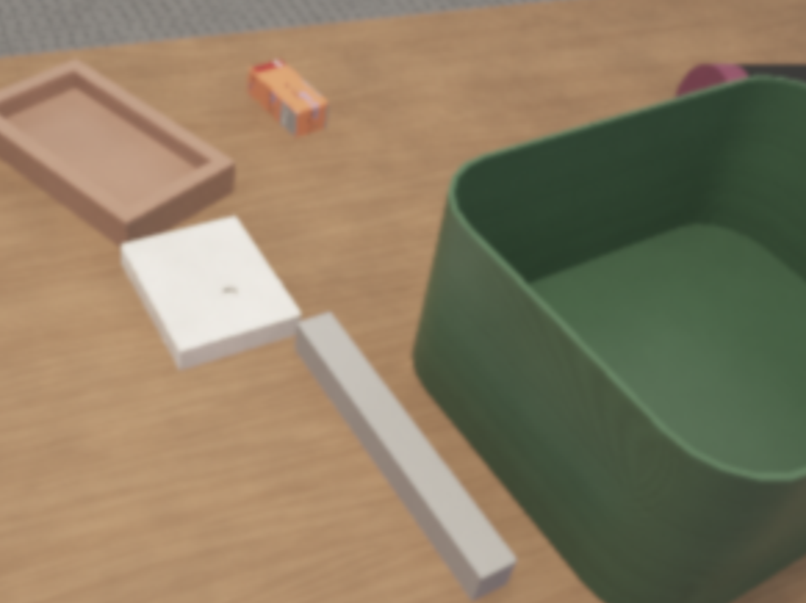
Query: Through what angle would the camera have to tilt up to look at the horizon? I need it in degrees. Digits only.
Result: 43
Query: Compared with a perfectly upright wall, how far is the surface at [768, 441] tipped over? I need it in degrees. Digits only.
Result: 90
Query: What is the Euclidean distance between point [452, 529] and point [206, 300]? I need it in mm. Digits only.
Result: 162
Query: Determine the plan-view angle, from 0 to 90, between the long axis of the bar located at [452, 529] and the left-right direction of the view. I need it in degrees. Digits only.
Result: 58
